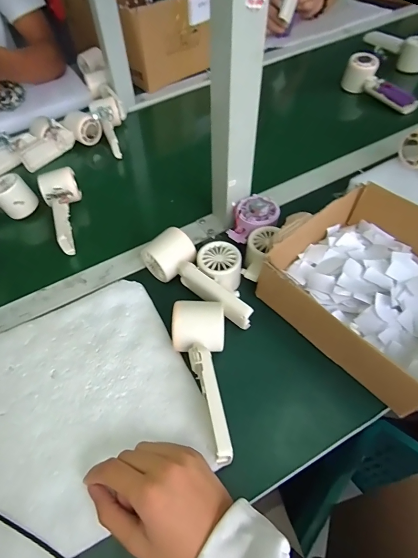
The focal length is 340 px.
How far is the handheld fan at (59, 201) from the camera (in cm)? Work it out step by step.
Edge pixels: (47, 172), (75, 254)
Actual size ≈ 13.6 cm
Size in the image = √((75 - 47)² + (254 - 172)²) = 87 px
Distance from the camera = focal length × actual size / size in the image = 340 × 13.6 / 87 = 53.1 cm
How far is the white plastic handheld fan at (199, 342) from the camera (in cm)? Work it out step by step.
Edge pixels: (205, 301), (216, 463)
Actual size ≈ 16.7 cm
Size in the image = √((216 - 205)² + (463 - 301)²) = 162 px
Distance from the camera = focal length × actual size / size in the image = 340 × 16.7 / 162 = 35.0 cm
